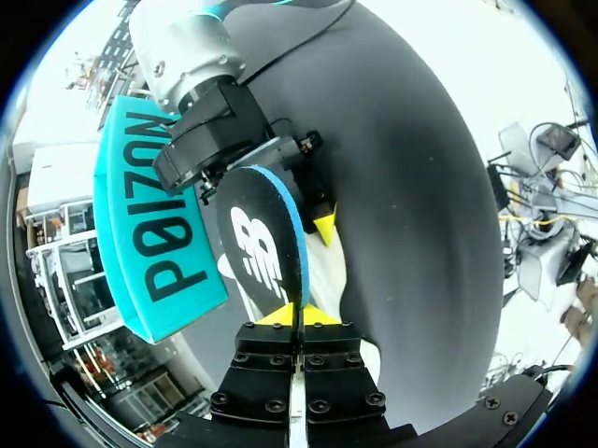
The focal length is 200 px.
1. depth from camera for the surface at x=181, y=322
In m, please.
approximately 0.217 m
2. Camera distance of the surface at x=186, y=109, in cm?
approximately 13.0 cm
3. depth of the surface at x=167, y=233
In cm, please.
approximately 24.0 cm
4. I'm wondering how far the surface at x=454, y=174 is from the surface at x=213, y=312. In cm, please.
approximately 43.8 cm
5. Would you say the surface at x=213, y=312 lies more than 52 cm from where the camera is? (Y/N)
N
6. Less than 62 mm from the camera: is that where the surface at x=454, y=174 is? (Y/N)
N
